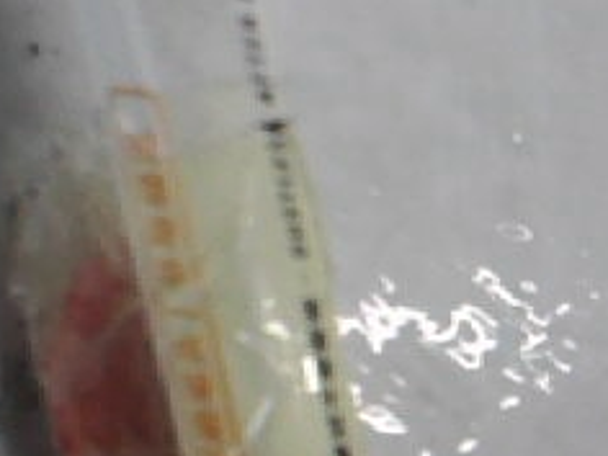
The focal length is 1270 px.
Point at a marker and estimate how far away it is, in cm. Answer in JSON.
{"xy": [220, 228], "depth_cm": 9.7}
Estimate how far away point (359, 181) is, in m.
0.141
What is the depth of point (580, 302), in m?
0.165
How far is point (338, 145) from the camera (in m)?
0.139
